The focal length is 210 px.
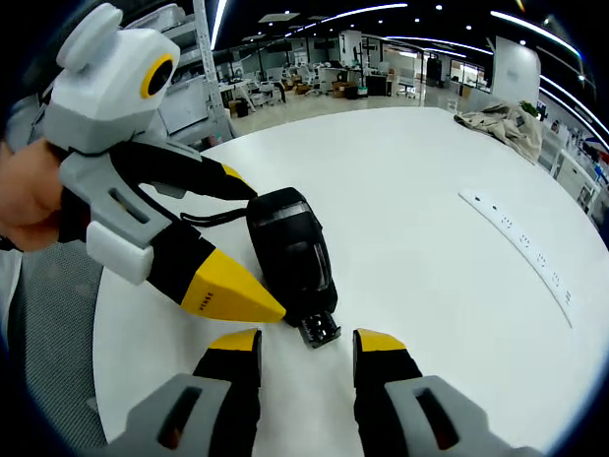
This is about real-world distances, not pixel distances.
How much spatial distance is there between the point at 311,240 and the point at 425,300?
12.2 centimetres

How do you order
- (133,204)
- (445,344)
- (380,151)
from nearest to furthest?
(133,204), (445,344), (380,151)

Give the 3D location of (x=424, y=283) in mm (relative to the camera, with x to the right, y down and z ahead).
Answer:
(112, 51, 167)

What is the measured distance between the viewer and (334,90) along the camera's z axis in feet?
12.485

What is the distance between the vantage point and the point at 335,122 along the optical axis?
0.493m

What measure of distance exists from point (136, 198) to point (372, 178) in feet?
0.945

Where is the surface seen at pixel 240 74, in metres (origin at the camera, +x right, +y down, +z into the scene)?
(-1.660, -3.963, 4.103)

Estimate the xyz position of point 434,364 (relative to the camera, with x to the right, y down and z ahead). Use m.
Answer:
(0.102, 0.107, 0.114)

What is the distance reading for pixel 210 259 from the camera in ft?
0.261

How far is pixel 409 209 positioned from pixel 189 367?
29.5 cm

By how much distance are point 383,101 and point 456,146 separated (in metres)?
4.177

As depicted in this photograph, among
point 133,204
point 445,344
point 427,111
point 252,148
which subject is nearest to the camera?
point 133,204

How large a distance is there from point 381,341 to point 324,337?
63mm

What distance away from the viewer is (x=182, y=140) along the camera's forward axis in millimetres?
788

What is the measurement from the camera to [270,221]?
12.6 cm

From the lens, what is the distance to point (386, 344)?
7.8 centimetres

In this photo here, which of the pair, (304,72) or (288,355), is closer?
(288,355)

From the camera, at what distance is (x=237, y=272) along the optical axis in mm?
87

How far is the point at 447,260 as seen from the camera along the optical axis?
0.179 m

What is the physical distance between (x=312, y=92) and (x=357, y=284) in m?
5.312

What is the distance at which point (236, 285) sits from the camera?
0.271ft

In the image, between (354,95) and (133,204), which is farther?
(354,95)

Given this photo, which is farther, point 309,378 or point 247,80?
point 247,80
